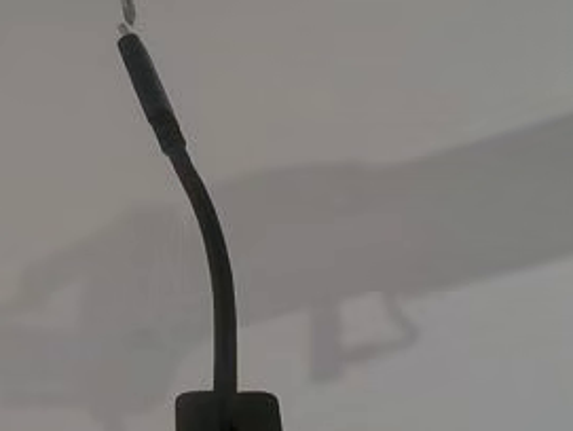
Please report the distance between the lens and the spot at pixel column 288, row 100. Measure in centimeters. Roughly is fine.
42 centimeters

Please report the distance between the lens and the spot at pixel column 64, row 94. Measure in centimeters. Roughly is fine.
48 centimeters

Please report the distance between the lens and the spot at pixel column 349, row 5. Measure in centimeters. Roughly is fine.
46 centimeters

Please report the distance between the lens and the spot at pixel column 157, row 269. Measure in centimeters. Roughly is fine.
36 centimeters

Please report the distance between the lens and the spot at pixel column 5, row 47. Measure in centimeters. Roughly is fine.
54 centimeters

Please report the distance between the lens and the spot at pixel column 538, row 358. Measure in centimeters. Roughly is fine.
29 centimeters

